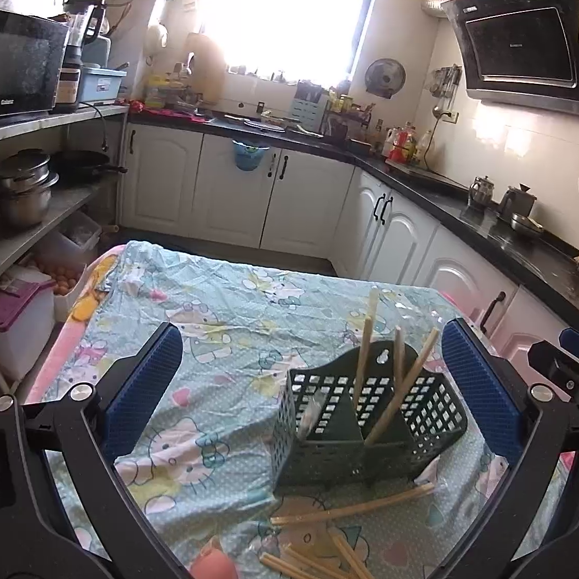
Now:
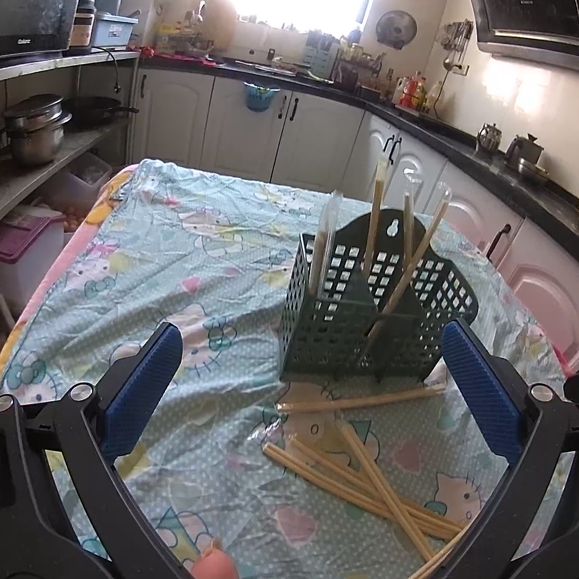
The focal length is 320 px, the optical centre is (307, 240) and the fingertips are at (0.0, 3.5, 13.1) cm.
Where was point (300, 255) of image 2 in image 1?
[289, 387]
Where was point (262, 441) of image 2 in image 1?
[258, 551]
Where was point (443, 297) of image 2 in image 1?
[433, 408]
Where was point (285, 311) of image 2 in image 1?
[277, 426]
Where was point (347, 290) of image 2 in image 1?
[336, 412]
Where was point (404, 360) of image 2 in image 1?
[394, 468]
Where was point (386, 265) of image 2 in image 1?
[376, 387]
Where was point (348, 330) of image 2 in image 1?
[340, 452]
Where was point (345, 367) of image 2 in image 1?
[336, 478]
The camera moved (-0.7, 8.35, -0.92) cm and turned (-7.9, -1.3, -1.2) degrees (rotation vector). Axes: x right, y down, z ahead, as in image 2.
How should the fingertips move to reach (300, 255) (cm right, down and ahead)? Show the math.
In image 1: (289, 387)
Lens distortion: too large to triangulate
Estimated depth ≈ 27.9 cm
Right of the camera = (x - centre x) · depth / focal length = (300 - 307) · 27.9 / 320 = -0.6 cm
Down from the camera = (y - centre y) · depth / focal length = (255 - 240) · 27.9 / 320 = 1.3 cm
From the fingertips = (right, down, depth) - fingertips = (-0.6, 1.3, 27.9) - (0.0, 3.5, 13.1) = (-0.6, -2.2, 14.8) cm
Between the fingers? no
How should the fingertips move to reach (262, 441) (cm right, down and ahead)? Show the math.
In image 1: (258, 551)
Lens distortion: too large to triangulate
Estimated depth ≈ 22.6 cm
Right of the camera ≈ -3.8 cm
Down from the camera ≈ 16.7 cm
From the fingertips = (right, down, depth) - fingertips = (-3.8, 16.7, 22.6) - (0.0, 3.5, 13.1) = (-3.8, 13.2, 9.5) cm
Between the fingers? no
